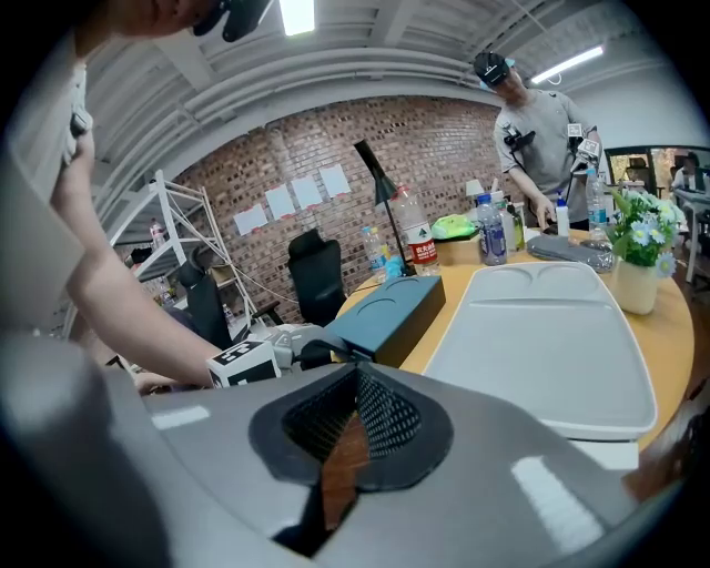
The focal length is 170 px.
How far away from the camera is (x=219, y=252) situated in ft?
4.146

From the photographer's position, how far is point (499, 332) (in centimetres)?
14.3

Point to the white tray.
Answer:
(544, 333)

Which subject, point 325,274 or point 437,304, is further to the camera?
point 325,274

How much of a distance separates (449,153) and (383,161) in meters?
0.905

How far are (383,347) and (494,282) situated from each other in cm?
20.4

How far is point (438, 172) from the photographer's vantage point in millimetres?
1635

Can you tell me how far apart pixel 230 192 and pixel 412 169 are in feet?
6.264

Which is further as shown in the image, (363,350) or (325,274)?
(325,274)

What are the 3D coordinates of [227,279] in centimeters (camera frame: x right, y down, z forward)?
(-122.3, -1.3, 135.1)

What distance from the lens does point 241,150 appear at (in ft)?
4.061

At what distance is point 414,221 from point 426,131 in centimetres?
193.6

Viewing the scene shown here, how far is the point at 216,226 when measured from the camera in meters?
1.356

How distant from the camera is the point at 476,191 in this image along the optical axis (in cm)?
163.5

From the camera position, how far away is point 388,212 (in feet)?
1.907

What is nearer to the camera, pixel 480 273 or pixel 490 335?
pixel 490 335

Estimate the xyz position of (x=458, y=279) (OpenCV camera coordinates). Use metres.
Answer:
(0.302, -0.004, 0.459)

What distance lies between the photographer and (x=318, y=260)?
1.277 m
